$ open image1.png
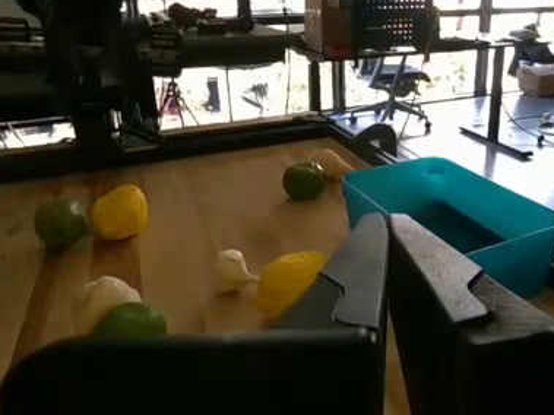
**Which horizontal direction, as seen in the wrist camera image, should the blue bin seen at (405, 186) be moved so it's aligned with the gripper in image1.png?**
left

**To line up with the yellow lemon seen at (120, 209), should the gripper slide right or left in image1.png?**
left

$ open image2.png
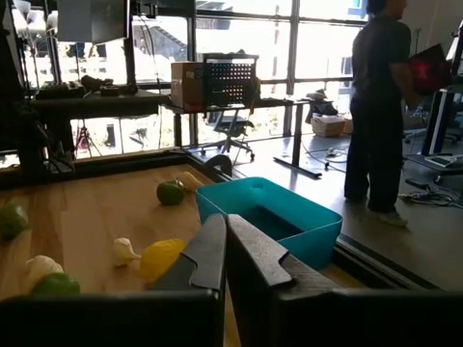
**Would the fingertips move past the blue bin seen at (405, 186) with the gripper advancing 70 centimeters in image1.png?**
yes

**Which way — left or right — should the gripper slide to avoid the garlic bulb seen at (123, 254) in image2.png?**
right

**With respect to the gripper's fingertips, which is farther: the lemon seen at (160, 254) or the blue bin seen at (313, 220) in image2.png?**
the blue bin

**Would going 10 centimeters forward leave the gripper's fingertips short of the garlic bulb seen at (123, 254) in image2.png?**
yes

